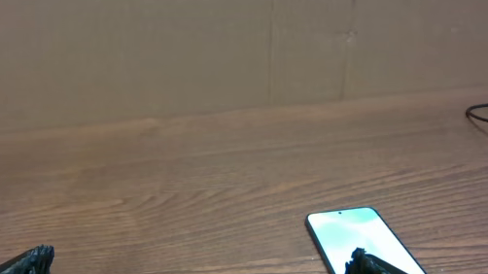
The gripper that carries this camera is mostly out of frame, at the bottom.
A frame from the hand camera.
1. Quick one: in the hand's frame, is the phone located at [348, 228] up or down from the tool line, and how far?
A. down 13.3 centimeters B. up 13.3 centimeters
A
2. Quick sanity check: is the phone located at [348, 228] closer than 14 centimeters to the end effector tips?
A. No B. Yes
A
